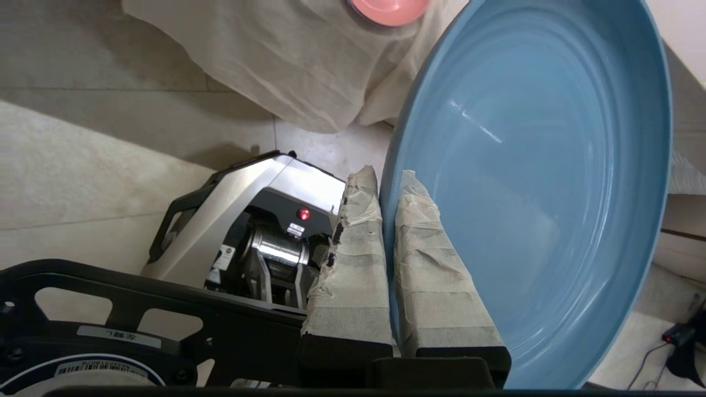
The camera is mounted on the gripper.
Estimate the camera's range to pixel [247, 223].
89.9 centimeters
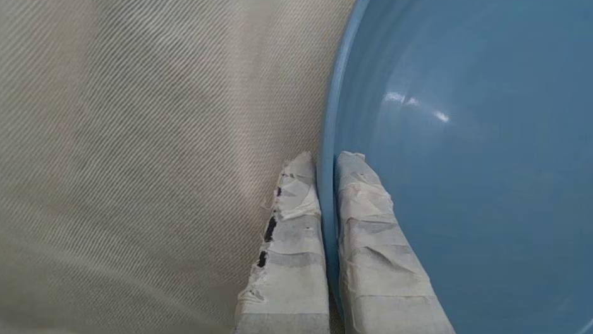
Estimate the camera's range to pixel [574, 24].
19.2 centimeters
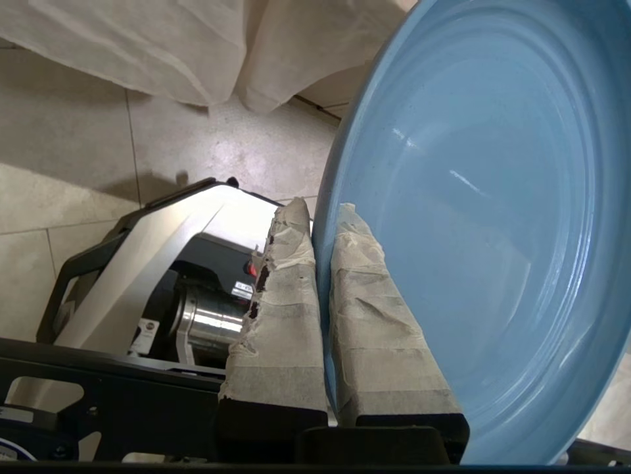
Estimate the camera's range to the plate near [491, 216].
18.7 centimeters
